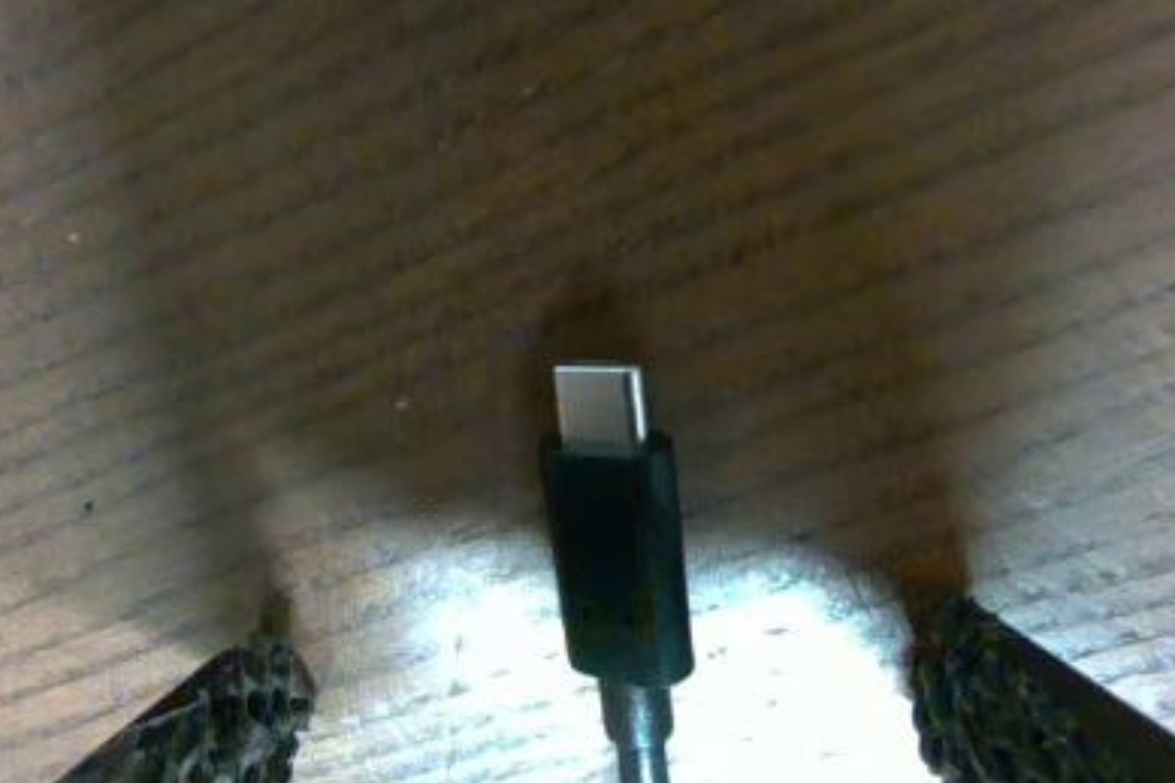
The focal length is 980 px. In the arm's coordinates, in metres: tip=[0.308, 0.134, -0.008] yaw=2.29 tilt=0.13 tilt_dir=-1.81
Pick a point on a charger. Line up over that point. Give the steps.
Charger: at (614, 563)
Spot straight below the gripper: (576, 690)
Gap right in the picture ≈ 0.004 m
Gap up in the picture ≈ 0.019 m
Picture right, in the arm's axes = (cos(yaw), sin(yaw)) = (cos(2.29), sin(2.29)) = (-0.659, 0.752)
Picture up, in the arm's axes = (-sin(yaw), cos(yaw)) = (-0.752, -0.659)
Move = gap right · picture right + gap up · picture up = 0.004 · (-0.659, 0.752) + 0.019 · (-0.752, -0.659) = (-0.017, -0.010) m
Goal = tip + move = (0.308, 0.134) + (-0.017, -0.010) = (0.291, 0.124) m
Distance to move = √((-0.017)² + (-0.010)²) = 0.01972 m
Lined up already (within 0.02 m)? 0.01972 < 0.02, so yes
